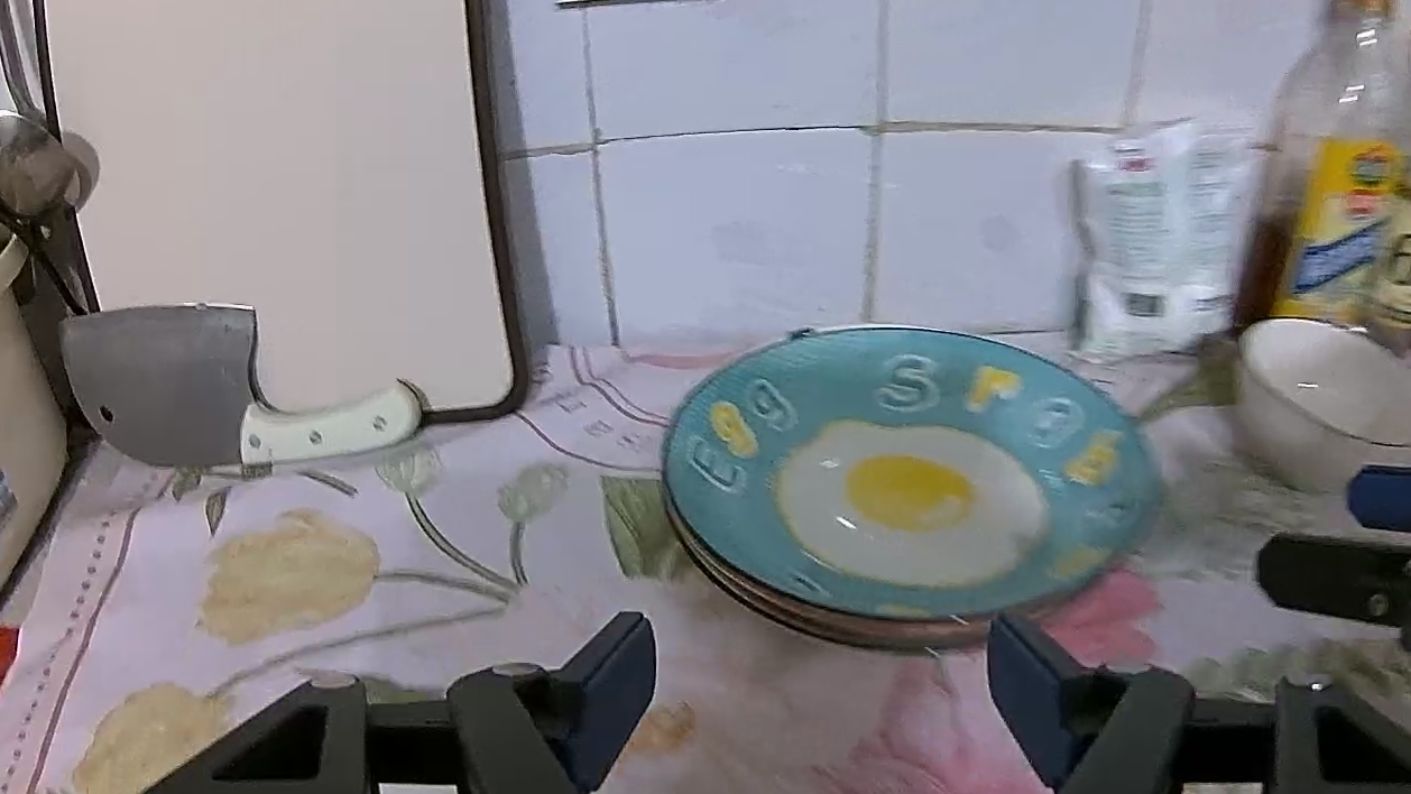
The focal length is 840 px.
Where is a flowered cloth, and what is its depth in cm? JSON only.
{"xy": [188, 599], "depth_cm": 31.4}
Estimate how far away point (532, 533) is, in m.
0.364
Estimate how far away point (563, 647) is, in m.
0.315
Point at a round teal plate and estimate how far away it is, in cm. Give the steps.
Pixel: (874, 472)
Edges: (664, 456), (1159, 492)
Span in the image = √((1159 - 664)² + (492 - 456)²) = 496 px
Physical span ≈ 20.1 cm
Distance from the camera = focal length × physical span / span in the image = 840 × 20.1 / 496 = 34.0 cm
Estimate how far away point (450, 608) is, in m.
0.327
